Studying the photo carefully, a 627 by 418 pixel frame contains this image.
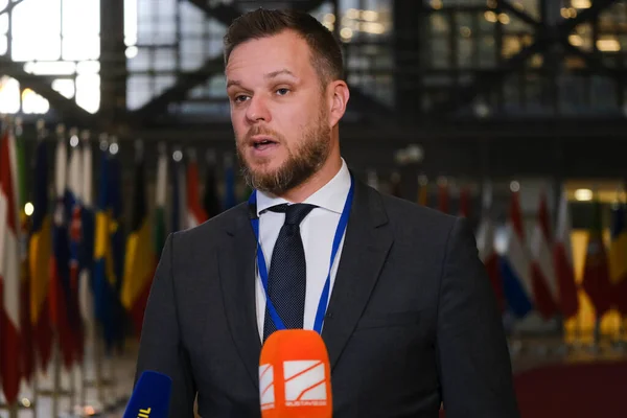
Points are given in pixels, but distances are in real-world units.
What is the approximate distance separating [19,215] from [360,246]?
6398 millimetres

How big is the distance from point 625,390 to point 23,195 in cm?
489

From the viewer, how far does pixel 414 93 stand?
1531 cm

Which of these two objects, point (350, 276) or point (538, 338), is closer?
point (350, 276)

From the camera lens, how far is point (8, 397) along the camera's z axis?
24.2 ft

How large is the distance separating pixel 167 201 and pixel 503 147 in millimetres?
6166

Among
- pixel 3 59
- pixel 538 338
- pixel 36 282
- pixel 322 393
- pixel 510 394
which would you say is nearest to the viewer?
pixel 322 393

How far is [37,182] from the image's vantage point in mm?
8359

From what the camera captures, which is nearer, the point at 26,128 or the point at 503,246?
the point at 26,128

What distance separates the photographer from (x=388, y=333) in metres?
1.65

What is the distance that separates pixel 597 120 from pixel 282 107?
15003 mm

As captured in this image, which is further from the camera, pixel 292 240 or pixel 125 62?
pixel 125 62

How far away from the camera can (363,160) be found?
15250mm

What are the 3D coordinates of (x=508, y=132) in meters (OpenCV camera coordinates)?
(2.87, -1.13, 15.43)

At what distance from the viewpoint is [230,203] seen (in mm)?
12125

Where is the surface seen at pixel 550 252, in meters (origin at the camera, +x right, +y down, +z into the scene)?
(3.27, 0.60, 14.45)

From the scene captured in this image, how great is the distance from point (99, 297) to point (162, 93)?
5.73 metres

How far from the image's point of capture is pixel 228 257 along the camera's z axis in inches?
70.5

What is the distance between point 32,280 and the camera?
8.34 meters

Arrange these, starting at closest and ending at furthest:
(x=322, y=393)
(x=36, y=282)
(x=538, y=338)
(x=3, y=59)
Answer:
(x=322, y=393), (x=36, y=282), (x=3, y=59), (x=538, y=338)

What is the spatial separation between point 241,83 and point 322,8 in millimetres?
14370

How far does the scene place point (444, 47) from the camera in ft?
52.9

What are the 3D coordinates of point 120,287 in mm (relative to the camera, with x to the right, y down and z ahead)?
(-1944, 796, 10555)
